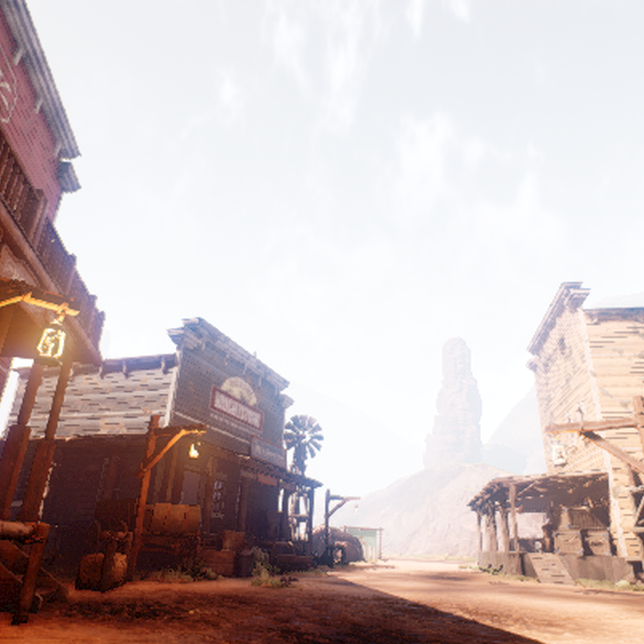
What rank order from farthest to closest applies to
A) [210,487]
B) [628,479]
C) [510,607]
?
[628,479]
[210,487]
[510,607]

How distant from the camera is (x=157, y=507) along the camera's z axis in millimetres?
11437

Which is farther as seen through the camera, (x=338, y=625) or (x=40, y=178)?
(x=40, y=178)

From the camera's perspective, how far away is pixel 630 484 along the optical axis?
20177 mm

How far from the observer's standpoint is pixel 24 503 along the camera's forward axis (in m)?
10.7

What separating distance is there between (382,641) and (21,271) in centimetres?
692

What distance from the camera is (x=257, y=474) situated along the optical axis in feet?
66.2

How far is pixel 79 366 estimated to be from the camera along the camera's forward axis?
20.9m

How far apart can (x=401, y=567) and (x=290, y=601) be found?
66.1 ft

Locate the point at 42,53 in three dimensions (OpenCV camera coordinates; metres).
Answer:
(-7.73, -7.42, 13.94)

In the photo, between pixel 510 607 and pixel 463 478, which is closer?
pixel 510 607

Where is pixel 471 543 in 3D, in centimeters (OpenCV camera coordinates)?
(1751, 2599, 6083)

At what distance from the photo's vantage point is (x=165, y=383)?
19126 millimetres

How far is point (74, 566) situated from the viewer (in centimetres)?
1232

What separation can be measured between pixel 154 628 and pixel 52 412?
7.70 metres

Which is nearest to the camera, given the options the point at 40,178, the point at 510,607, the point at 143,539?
the point at 510,607

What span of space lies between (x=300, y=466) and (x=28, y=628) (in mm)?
28235

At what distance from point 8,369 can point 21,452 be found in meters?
6.40

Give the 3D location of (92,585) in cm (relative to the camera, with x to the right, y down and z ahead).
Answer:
(-383, 436, 852)

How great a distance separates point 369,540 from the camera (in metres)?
40.5

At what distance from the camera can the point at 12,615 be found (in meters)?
5.60

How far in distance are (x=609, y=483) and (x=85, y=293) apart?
2035 centimetres

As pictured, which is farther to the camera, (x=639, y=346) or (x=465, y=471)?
(x=465, y=471)
